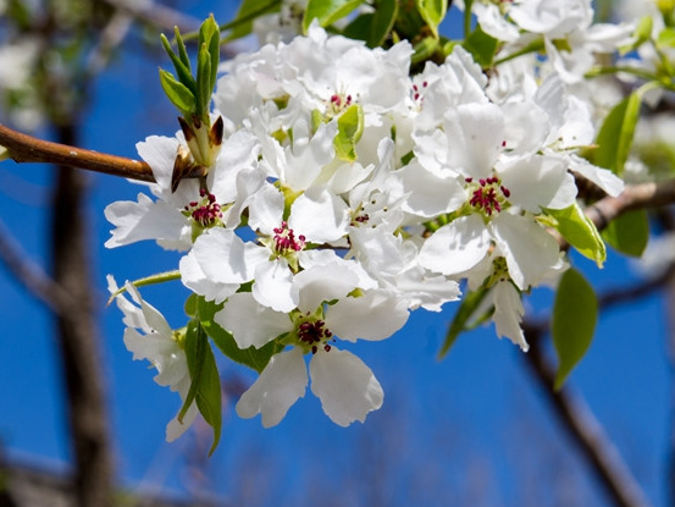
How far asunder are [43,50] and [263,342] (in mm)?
3325

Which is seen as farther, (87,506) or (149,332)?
(87,506)

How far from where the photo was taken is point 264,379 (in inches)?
27.8

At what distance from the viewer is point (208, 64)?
68cm

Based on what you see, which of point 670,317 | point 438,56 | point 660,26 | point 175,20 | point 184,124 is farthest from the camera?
point 670,317

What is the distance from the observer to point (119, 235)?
0.71m

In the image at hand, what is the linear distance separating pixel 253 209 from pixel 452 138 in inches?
6.0

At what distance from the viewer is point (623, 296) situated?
3.63 metres

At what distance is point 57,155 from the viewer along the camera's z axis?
2.16ft

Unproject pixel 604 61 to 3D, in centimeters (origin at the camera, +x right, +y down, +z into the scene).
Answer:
(28, -20, 113)

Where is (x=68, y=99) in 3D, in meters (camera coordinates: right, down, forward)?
(-0.95, -0.55, 3.71)

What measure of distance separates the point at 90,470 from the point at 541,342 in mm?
1684

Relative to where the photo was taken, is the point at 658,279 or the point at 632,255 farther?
the point at 658,279

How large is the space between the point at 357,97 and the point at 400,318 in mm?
179

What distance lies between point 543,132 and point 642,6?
502 mm

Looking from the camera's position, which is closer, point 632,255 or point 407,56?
point 407,56

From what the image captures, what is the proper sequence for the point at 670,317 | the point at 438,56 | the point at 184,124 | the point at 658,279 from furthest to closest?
1. the point at 670,317
2. the point at 658,279
3. the point at 438,56
4. the point at 184,124

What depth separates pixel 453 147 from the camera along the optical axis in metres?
0.74

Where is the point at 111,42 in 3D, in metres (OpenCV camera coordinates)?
(-0.78, -0.73, 3.61)

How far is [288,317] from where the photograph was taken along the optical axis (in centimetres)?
70

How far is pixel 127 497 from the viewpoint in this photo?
3.73 metres

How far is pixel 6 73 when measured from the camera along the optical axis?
12.2 ft

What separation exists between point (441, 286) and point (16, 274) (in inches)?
125
